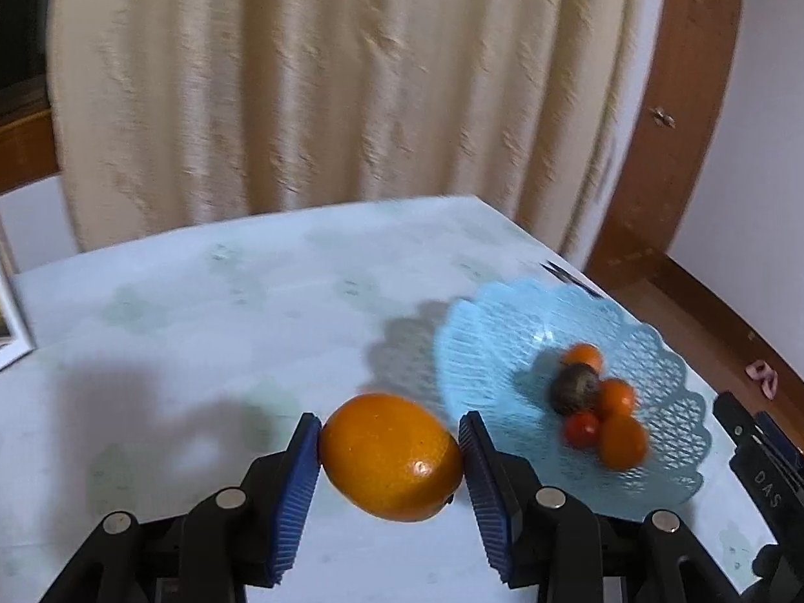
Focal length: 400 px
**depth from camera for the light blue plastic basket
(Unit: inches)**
12.0 inches

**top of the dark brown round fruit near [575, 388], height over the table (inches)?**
1.7 inches

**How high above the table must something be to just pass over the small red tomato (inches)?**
1.1 inches

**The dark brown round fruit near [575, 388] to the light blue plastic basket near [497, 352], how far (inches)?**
2.8 inches

